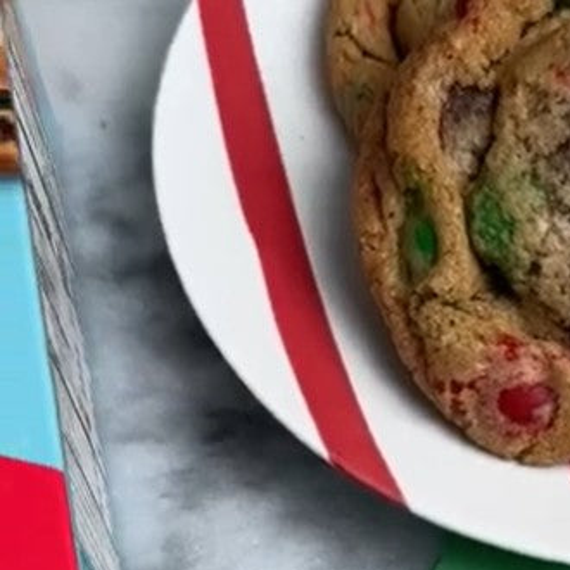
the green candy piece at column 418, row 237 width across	0.6 centimetres.
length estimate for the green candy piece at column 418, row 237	1.5 centimetres.
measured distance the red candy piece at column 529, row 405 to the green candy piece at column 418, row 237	3.2 centimetres.
